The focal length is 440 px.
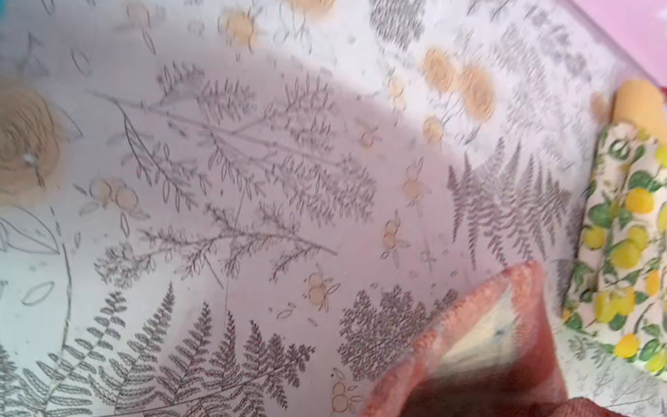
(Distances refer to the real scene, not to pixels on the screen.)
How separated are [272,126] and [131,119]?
0.225ft

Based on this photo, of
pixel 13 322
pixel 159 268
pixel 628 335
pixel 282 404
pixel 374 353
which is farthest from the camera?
pixel 628 335

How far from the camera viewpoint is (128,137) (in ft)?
0.660

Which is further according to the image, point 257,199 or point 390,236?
point 390,236

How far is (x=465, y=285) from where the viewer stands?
0.307 m

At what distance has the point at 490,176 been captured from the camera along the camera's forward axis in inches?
13.18

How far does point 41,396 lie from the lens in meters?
0.168

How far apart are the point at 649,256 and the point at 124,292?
0.385m

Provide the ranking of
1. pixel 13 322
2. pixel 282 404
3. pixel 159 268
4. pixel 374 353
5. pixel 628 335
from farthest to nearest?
pixel 628 335 > pixel 374 353 > pixel 282 404 > pixel 159 268 > pixel 13 322

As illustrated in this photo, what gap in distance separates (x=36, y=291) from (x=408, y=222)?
20.1 centimetres

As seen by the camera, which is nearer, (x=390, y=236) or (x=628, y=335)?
(x=390, y=236)

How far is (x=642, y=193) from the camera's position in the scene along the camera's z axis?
36.5 cm

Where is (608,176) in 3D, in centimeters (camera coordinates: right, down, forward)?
(24.2, -2.3, 39.6)

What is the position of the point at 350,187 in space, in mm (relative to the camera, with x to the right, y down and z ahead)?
(10, -9, 264)

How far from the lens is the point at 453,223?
30.8 centimetres

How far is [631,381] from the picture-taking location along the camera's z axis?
42.5 cm

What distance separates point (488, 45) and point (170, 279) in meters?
0.281

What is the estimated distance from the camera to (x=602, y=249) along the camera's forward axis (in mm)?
370

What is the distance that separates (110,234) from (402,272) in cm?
16.6

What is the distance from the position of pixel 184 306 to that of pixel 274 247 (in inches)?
2.08

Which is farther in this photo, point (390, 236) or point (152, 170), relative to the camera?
point (390, 236)

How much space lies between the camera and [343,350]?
246 millimetres

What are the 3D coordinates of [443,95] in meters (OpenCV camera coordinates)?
(0.076, -0.070, 0.316)
